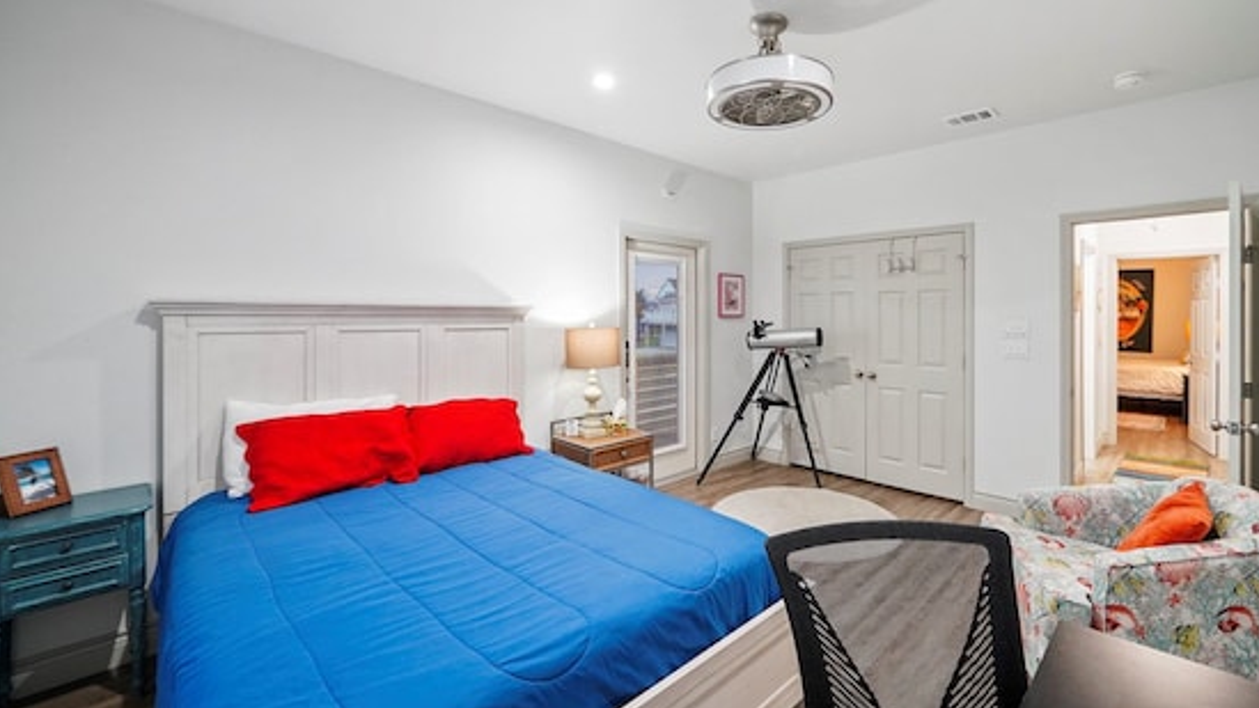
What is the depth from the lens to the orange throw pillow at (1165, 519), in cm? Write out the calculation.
Opposite edges: (1116, 548), (1214, 515)
True size parallel to the image plane ≈ 35.3 cm
Apparent size = √((1214 − 1116)² + (548 − 515)²) = 103 px
Focal length ≈ 560 px
Distance from the camera = focal length × true size ÷ apparent size = 560 × 35.3 ÷ 103 = 191.9 cm
